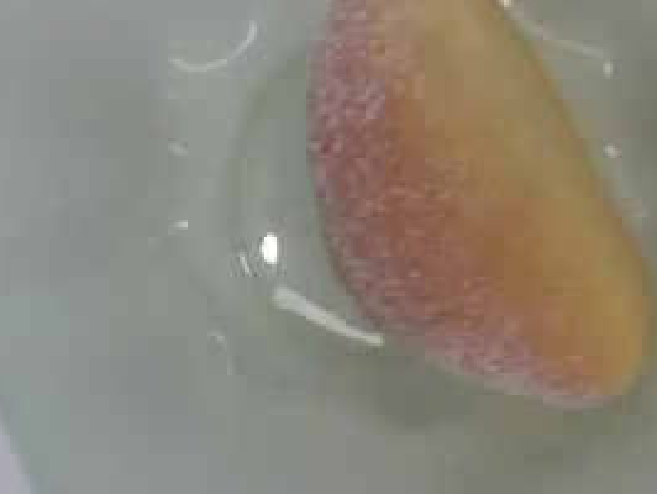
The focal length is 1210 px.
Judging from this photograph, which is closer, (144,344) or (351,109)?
(351,109)

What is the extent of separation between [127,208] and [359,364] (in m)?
0.07

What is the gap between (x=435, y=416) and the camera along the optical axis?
0.32m

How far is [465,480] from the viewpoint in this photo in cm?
31.0

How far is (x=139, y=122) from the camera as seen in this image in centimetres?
32.3

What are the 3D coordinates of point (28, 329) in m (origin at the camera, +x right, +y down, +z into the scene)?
(-0.072, 0.020, 0.295)

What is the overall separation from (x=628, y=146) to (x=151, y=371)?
138 millimetres

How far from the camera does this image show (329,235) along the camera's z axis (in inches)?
11.29

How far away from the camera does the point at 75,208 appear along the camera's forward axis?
30.8 cm

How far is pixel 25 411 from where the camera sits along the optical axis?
0.953 ft

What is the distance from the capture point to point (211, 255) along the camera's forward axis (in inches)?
12.95

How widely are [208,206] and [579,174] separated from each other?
0.10m

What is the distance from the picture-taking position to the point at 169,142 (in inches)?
12.96

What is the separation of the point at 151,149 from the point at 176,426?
0.07 metres

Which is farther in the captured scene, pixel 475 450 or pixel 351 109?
pixel 475 450

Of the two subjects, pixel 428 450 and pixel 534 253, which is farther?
pixel 428 450

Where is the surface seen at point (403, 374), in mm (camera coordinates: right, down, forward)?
(20, 34, 323)

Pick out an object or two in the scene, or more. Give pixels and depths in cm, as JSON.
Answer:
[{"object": "plate", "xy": [90, 416], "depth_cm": 29.8}]
